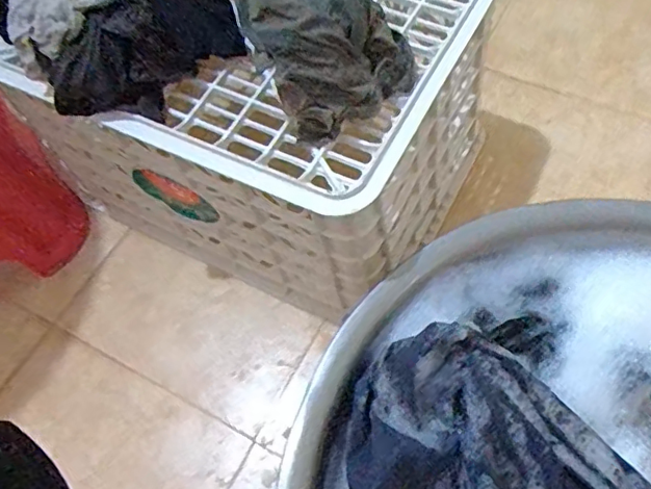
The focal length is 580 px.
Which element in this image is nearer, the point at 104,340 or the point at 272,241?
the point at 272,241

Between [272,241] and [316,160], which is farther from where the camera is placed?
[272,241]

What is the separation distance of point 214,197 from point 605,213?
0.39 meters

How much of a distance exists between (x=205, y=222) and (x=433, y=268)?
0.913ft

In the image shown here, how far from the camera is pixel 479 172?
0.75 metres

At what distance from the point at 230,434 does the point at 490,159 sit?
0.47 metres

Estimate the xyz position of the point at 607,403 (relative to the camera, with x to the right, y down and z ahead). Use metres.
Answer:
(0.244, 0.137, 0.487)

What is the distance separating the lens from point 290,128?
0.51 m

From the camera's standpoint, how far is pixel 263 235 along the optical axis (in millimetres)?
617

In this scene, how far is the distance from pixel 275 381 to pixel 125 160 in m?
0.30

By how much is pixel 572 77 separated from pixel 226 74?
53.1 centimetres

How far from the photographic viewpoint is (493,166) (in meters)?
0.75

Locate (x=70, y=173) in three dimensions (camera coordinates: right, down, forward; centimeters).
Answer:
(-33.3, -9.5, 78.7)

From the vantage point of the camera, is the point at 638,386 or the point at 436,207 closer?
the point at 638,386

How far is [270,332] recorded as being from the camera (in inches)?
27.52

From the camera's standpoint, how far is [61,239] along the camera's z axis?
783mm

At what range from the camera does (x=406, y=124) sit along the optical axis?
1.573ft

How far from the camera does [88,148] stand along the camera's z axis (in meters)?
0.70

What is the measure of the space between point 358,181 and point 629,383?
0.960 feet

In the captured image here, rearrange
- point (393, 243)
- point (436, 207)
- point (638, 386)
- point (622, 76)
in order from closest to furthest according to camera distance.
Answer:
point (638, 386), point (393, 243), point (436, 207), point (622, 76)

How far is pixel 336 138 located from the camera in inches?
19.39

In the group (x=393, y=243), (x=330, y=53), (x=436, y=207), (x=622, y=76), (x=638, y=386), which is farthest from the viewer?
(x=622, y=76)

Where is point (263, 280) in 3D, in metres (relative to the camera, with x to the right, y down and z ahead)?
(-0.075, 0.043, 0.723)
